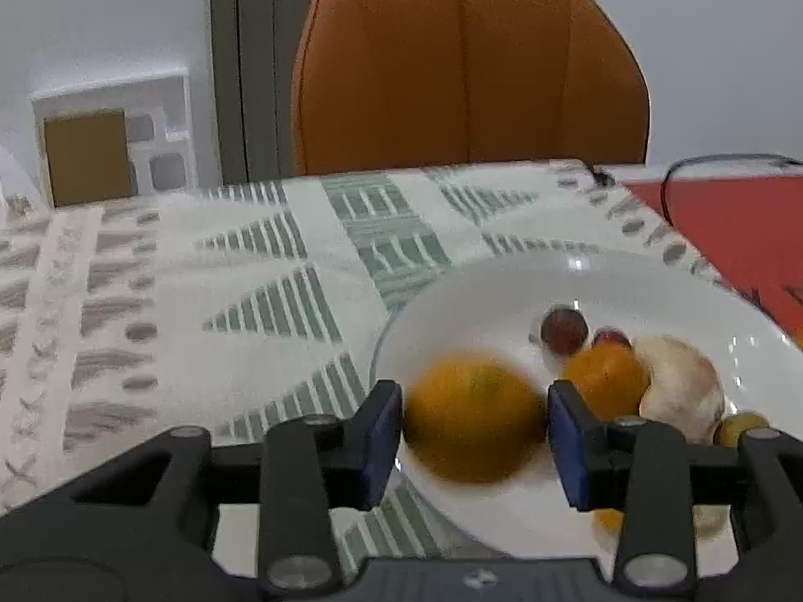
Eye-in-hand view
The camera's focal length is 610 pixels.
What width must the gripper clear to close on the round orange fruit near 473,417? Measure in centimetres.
Approximately 3.1 cm.

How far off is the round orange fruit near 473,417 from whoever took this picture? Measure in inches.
Approximately 5.1 in.

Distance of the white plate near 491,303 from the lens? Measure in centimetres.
Approximately 30.2 cm.

